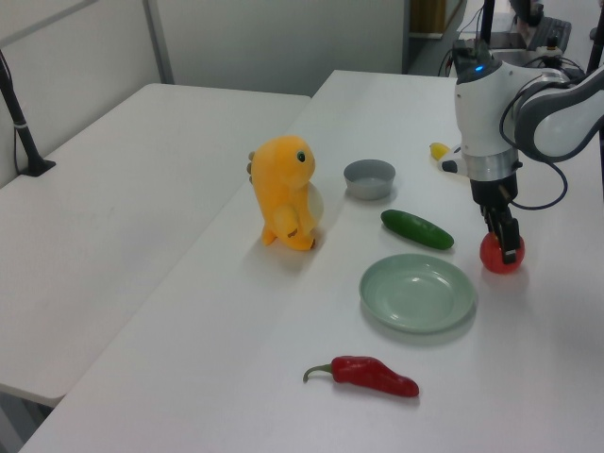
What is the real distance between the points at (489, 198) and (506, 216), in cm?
4.3
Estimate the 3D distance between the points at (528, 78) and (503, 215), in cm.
23.2
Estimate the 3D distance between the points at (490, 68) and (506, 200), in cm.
22.6
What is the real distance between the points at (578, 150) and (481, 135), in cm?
14.4
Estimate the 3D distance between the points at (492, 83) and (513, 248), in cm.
28.9
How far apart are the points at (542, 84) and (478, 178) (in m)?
0.18
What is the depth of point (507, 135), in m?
0.91
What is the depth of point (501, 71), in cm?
86.1
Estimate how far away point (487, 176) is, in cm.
93.6
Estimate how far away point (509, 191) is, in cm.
95.9
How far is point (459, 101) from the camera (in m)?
0.90
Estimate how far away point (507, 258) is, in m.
1.01
